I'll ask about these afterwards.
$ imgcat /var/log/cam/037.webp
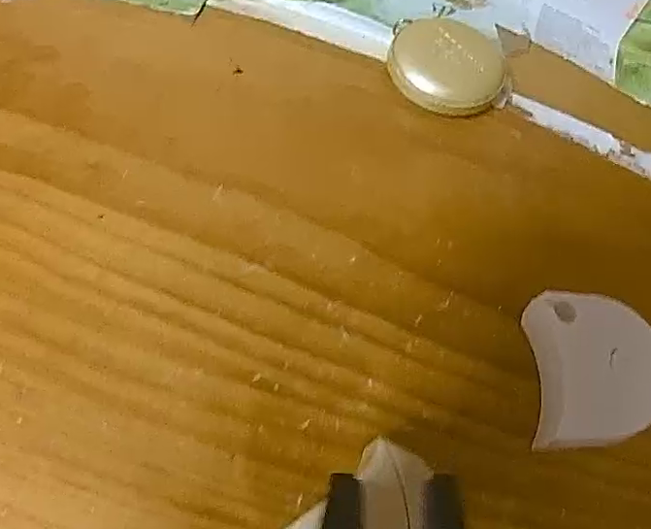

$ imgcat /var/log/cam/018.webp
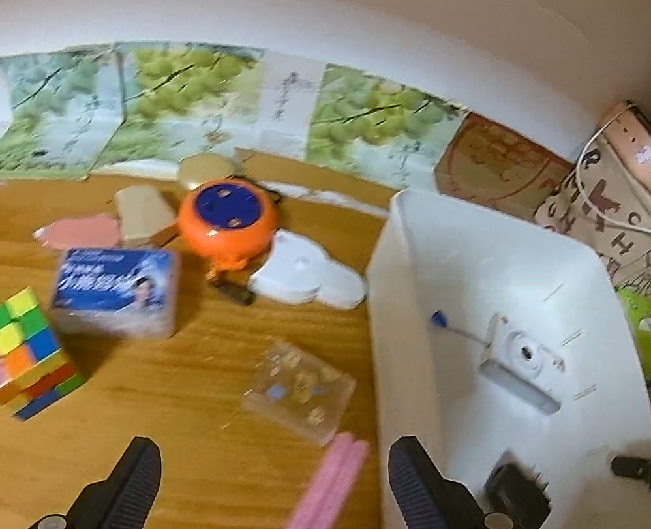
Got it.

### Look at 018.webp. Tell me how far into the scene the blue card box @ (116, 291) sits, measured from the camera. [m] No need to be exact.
0.24 m

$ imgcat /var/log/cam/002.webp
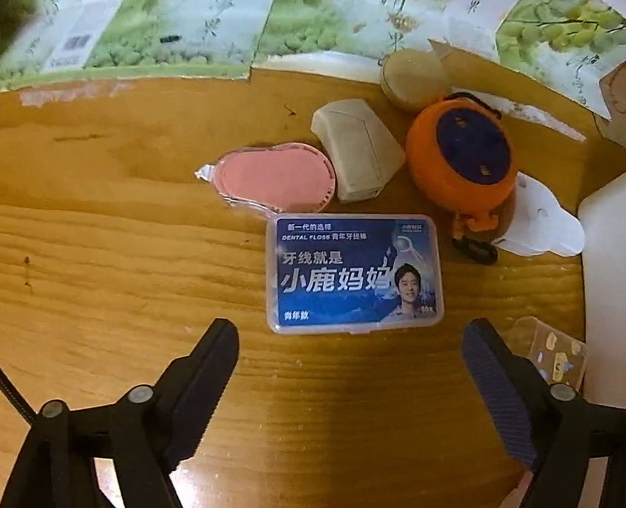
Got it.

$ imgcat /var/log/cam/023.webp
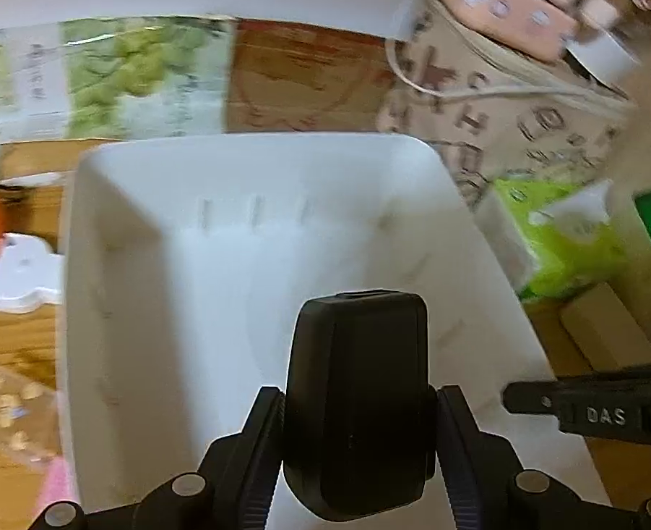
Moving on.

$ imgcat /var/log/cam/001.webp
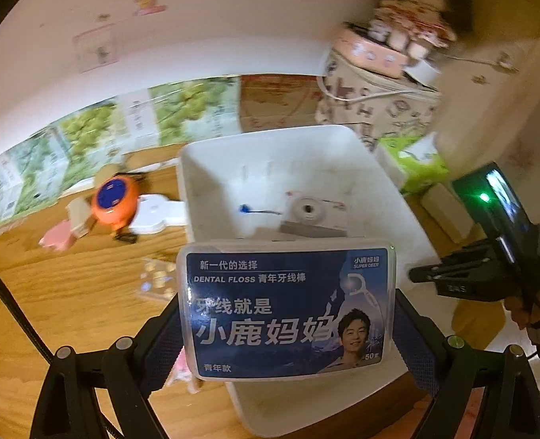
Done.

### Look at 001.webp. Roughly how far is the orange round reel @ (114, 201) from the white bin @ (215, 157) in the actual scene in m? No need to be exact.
0.16 m

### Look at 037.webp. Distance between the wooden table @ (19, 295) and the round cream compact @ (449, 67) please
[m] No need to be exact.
0.20 m

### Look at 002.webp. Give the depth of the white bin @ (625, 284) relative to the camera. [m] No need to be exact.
0.16 m

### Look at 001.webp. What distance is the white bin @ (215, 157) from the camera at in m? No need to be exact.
0.31 m

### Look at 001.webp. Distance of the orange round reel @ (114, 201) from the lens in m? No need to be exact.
0.29 m

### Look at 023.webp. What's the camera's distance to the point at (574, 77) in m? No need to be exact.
0.31 m

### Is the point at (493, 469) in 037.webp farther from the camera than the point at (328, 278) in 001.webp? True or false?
true

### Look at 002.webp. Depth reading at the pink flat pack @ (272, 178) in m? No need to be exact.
0.19 m

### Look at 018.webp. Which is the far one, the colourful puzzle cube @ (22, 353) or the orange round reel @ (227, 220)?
the orange round reel

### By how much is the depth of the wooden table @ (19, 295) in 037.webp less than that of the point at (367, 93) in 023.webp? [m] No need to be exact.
0.25 m

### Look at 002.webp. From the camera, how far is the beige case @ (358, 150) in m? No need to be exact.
0.19 m

